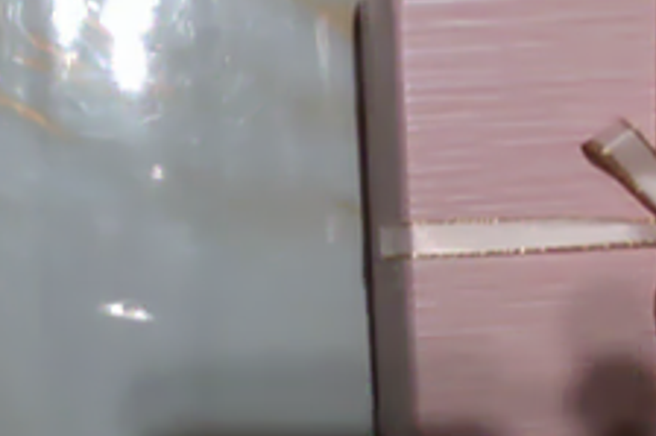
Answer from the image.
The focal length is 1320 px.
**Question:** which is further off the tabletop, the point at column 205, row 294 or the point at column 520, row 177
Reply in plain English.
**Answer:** Of the point at column 205, row 294 and the point at column 520, row 177, the point at column 520, row 177 is higher.

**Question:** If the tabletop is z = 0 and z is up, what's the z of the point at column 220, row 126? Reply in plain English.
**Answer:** The point at column 220, row 126 is 0.000 m above the tabletop.

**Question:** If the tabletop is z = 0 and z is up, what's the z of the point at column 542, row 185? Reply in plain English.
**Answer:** Measured up from the tabletop, the point at column 542, row 185 is at 0.075 m.

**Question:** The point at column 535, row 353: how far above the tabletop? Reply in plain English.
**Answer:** Relative to the tabletop, the height of the point at column 535, row 353 is 0.075 m.

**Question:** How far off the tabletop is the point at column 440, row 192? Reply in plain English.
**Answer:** Measured up from the tabletop, the point at column 440, row 192 is at 0.074 m.

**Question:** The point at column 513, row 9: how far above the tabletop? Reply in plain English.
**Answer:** Measured up from the tabletop, the point at column 513, row 9 is at 0.076 m.

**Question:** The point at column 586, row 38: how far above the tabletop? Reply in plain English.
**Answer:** Measured up from the tabletop, the point at column 586, row 38 is at 0.078 m.

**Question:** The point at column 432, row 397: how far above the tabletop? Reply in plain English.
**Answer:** Relative to the tabletop, the height of the point at column 432, row 397 is 0.075 m.

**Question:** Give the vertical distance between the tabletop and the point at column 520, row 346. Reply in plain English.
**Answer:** The point at column 520, row 346 is 0.075 m above the tabletop.

